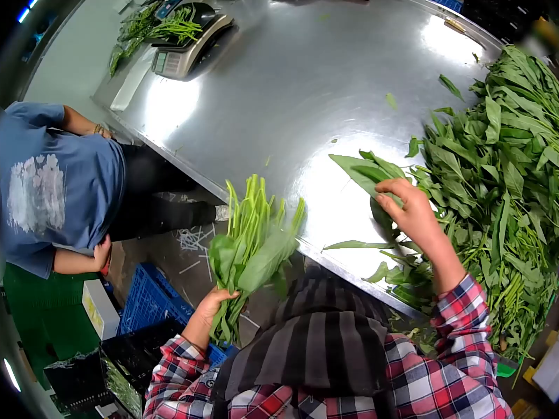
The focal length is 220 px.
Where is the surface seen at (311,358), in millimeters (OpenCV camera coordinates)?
(32, 161, 190)

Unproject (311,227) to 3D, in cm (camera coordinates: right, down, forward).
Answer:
(7.1, 4.0, 47.0)

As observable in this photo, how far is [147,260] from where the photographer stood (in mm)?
1583

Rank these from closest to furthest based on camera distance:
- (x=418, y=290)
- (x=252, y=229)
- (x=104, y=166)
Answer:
(x=252, y=229) → (x=418, y=290) → (x=104, y=166)

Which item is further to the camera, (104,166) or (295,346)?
(104,166)

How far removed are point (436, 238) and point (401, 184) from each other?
98 mm

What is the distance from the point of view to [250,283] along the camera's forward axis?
0.37 m

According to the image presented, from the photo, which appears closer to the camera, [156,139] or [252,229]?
[252,229]

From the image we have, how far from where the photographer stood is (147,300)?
55.36 inches

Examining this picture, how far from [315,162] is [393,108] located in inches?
9.98

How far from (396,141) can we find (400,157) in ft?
0.13

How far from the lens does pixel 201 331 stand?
35.5cm

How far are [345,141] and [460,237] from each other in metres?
0.35

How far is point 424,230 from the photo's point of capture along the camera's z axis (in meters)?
0.26

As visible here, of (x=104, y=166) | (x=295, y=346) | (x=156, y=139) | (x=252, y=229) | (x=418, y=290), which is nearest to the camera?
(x=295, y=346)

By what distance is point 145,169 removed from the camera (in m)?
0.75

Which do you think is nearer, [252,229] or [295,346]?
[295,346]

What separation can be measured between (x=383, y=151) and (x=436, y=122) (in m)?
0.16

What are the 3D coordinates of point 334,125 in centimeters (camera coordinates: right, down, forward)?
(12.9, -20.1, 47.7)

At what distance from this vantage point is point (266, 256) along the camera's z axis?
37.4 centimetres

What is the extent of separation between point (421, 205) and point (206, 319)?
1.409ft

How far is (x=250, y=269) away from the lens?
0.37 metres

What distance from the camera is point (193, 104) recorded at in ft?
2.03
